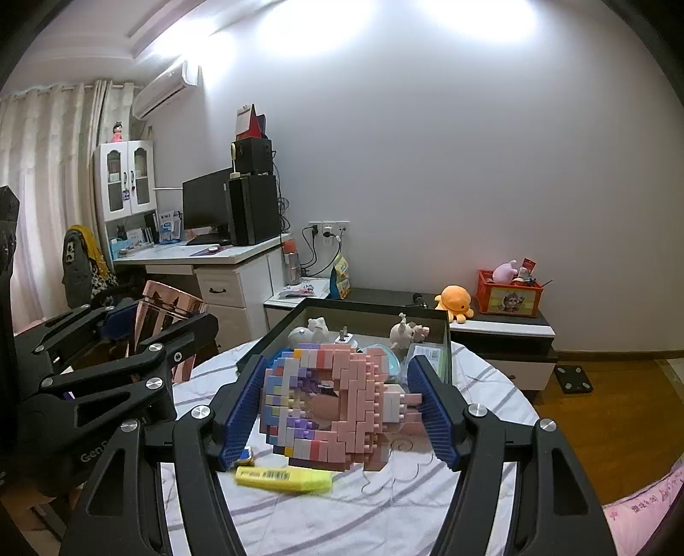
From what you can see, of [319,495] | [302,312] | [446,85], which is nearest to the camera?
[319,495]

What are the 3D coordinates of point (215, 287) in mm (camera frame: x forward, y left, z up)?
(1200, 590, 28)

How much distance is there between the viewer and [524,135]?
35.66 inches

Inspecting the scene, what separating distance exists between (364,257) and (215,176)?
1056mm

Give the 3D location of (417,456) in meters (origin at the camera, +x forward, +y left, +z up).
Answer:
(0.236, -0.088, -0.177)

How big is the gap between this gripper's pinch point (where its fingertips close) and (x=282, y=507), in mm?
187

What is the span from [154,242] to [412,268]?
222.4cm

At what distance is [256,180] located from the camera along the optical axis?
48.55 inches

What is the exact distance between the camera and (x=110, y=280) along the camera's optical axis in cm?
148.0

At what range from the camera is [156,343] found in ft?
0.34

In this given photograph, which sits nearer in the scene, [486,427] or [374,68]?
[486,427]

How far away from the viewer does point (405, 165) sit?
1.20 metres

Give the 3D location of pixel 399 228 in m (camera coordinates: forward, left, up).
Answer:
(1.333, -0.335, 0.340)

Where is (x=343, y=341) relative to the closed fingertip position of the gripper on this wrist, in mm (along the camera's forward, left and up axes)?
(236, -9, -31)

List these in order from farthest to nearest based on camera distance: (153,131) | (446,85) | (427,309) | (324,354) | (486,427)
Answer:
(153,131)
(446,85)
(427,309)
(324,354)
(486,427)

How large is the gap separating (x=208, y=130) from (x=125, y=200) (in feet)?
3.11

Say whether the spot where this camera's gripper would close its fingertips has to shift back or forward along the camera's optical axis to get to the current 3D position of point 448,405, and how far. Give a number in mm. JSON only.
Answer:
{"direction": "back", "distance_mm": 57}

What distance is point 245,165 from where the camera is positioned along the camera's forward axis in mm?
1189

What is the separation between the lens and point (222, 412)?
0.07 m

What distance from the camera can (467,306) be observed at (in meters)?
1.09

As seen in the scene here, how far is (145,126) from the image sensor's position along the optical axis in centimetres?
165.4

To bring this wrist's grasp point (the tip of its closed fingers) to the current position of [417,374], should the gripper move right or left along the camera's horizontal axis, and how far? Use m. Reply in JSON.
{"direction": "right", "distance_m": 0.031}

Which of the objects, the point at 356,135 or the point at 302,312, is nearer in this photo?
the point at 302,312

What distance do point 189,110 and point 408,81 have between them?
5.371 ft

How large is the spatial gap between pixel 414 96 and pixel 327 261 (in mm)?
1061

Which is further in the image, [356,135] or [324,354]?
[356,135]

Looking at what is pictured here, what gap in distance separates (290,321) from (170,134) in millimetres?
2225
